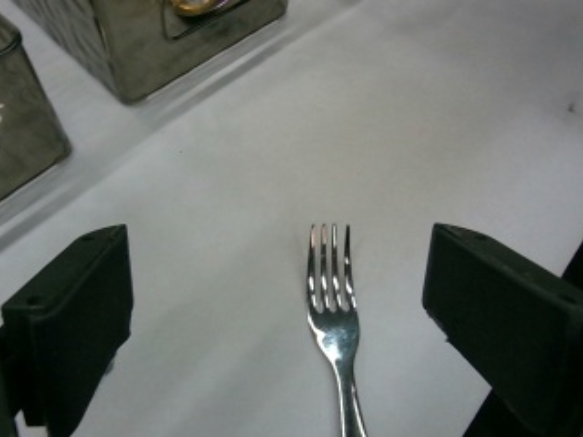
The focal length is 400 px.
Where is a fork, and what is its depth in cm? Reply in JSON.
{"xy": [332, 319], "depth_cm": 19.2}
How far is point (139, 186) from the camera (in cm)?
22.2
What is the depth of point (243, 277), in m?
0.200
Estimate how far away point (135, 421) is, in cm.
16.7
